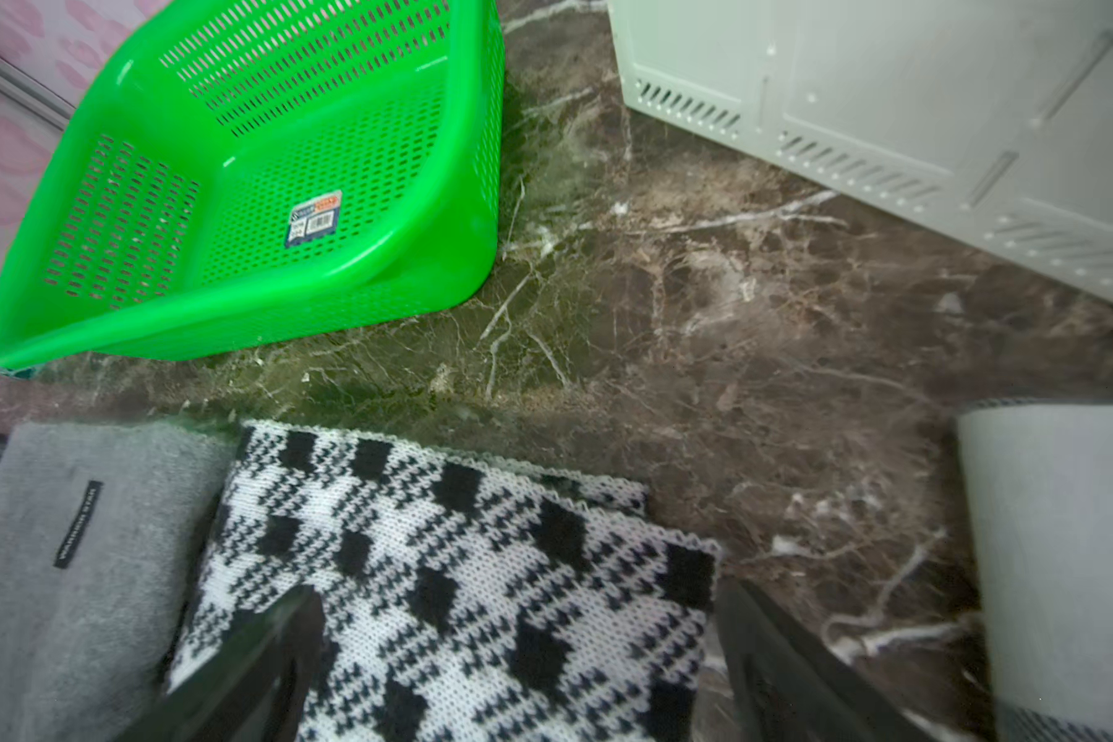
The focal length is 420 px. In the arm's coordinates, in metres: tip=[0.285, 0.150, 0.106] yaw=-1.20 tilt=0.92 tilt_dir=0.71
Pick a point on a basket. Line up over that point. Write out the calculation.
Basket: pixel (266, 196)
Spot straight below the gripper: (585, 591)
Offset right in the image ~ -0.269 m
Offset up in the image ~ 0.279 m
Image right, in the arm's axes = (cos(yaw), sin(yaw)) = (cos(-1.20), sin(-1.20)) = (0.362, -0.932)
Image up, in the arm's axes = (-sin(yaw), cos(yaw)) = (0.932, 0.362)
Move = offset right * image right + offset up * image up = -0.269 * (0.362, -0.932) + 0.279 * (0.932, 0.362) = (0.163, 0.352) m
Target = tip + move = (0.285, 0.150) + (0.163, 0.352) = (0.448, 0.502) m
Length of the move = sqrt(0.163**2 + 0.352**2) = 0.388 m
Lined up already (within 0.02 m)? 0.388 >= 0.02, so no
